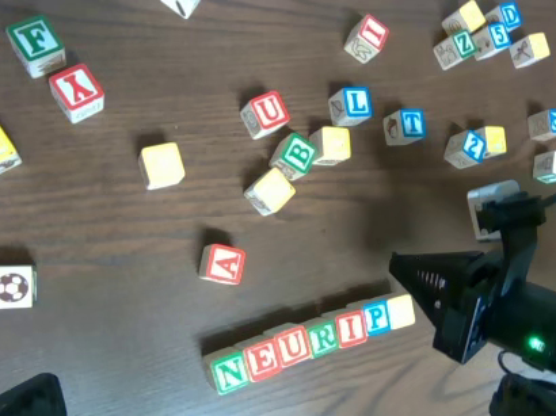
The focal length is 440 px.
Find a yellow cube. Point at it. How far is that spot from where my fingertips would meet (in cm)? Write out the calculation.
Where the fingertips would meet: at (270, 400), depth ≈ 9.5 cm
Yellow cube: at (160, 163), depth ≈ 36.5 cm
Forward = object depth - fingertip depth = 36.5 - 9.5 = 27.0 cm
Right of the fingertips ≈ -9.3 cm
Down from the fingertips ≈ -10.1 cm
Distance = sqrt(forward^2 + right^2 + down^2) = sqrt(27.0^2 + (-9.3)^2 + (-10.1)^2) = 30.3 cm
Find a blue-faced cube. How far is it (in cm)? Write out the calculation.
Position in the image: (350, 107)
Edges: (330, 106), (372, 106)
Size in pixels = 372 - 330 = 42 px
True size ≈ 4.2 cm
Distance from the camera = focal length * true size / size in pixels = 440 * 4.2 / 42 = 44.0 cm
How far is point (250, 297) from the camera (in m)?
0.416
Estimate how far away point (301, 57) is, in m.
0.456
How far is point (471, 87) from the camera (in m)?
0.542
